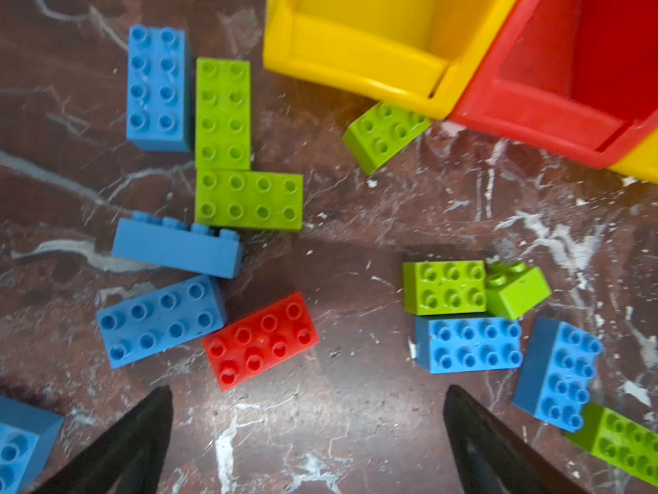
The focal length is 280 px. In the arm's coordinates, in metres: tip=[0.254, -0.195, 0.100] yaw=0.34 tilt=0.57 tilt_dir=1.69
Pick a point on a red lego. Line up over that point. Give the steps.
Red lego: at (255, 343)
Going straight down, the gripper lands at: (287, 348)
Gap right in the picture ≈ -0.018 m
Gap up in the picture ≈ 0.002 m
Picture right, in the arm's axes = (cos(yaw), sin(yaw)) = (cos(0.34), sin(0.34)) = (0.943, 0.333)
Picture up, in the arm's axes = (-sin(yaw), cos(yaw)) = (-0.333, 0.943)
Move = gap right × picture right + gap up × picture up = -0.018 × (0.943, 0.333) + 0.002 × (-0.333, 0.943) = (-0.018, -0.004) m
Target = tip + move = (0.254, -0.195) + (-0.018, -0.004) = (0.236, -0.199) m
Length of the move = √((-0.018)² + (-0.004)²) = 0.018 m
Already lined up (within 0.02 m)? 0.018 < 0.02, so yes
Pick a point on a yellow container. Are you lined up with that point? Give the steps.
Yellow container: at (400, 52)
Going straight down, the gripper lands at: (287, 348)
Gap right in the picture ≈ 0.063 m
Gap up in the picture ≈ 0.159 m
Picture right, in the arm's axes = (cos(yaw), sin(yaw)) = (cos(0.34), sin(0.34)) = (0.943, 0.333)
Picture up, in the arm's axes = (-sin(yaw), cos(yaw)) = (-0.333, 0.943)
Move = gap right × picture right + gap up × picture up = 0.063 × (0.943, 0.333) + 0.159 × (-0.333, 0.943) = (0.006, 0.171) m
Target = tip + move = (0.254, -0.195) + (0.006, 0.171) = (0.260, -0.024) m
Length of the move = √(0.006² + 0.171²) = 0.171 m
Lined up (within 0.02 m)? 0.171 ≥ 0.02, so no
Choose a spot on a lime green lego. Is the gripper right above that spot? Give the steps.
Lime green lego: at (389, 126)
Going straight down, the gripper lands at: (287, 348)
Gap right in the picture ≈ 0.066 m
Gap up in the picture ≈ 0.130 m
Picture right, in the arm's axes = (cos(yaw), sin(yaw)) = (cos(0.34), sin(0.34)) = (0.943, 0.333)
Picture up, in the arm's axes = (-sin(yaw), cos(yaw)) = (-0.333, 0.943)
Move = gap right × picture right + gap up × picture up = 0.066 × (0.943, 0.333) + 0.130 × (-0.333, 0.943) = (0.019, 0.145) m
Target = tip + move = (0.254, -0.195) + (0.019, 0.145) = (0.273, -0.050) m
Length of the move = √(0.019² + 0.145²) = 0.146 m
Lined up (within 0.02 m)? 0.146 ≥ 0.02, so no
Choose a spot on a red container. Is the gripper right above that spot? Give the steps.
Red container: at (589, 69)
Going straight down, the gripper lands at: (287, 348)
Gap right in the picture ≈ 0.225 m
Gap up in the picture ≈ 0.181 m
Picture right, in the arm's axes = (cos(yaw), sin(yaw)) = (cos(0.34), sin(0.34)) = (0.943, 0.333)
Picture up, in the arm's axes = (-sin(yaw), cos(yaw)) = (-0.333, 0.943)
Move = gap right × picture right + gap up × picture up = 0.225 × (0.943, 0.333) + 0.181 × (-0.333, 0.943) = (0.152, 0.246) m
Target = tip + move = (0.254, -0.195) + (0.152, 0.246) = (0.406, 0.051) m
Length of the move = √(0.152² + 0.246²) = 0.289 m
Lined up (within 0.02 m)? 0.289 ≥ 0.02, so no
